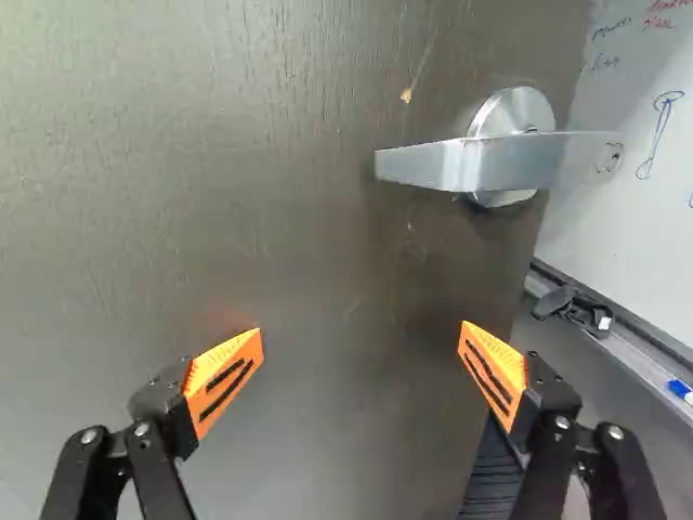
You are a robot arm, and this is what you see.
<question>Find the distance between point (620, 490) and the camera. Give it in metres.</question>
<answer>0.079 m.</answer>
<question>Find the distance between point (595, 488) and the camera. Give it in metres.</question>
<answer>0.095 m.</answer>
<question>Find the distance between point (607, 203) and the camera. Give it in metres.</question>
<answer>0.536 m.</answer>
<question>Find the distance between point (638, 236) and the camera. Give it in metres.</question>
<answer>0.474 m.</answer>
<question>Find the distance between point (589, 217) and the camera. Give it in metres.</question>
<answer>0.583 m.</answer>
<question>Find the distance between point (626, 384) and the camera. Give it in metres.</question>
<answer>0.602 m.</answer>
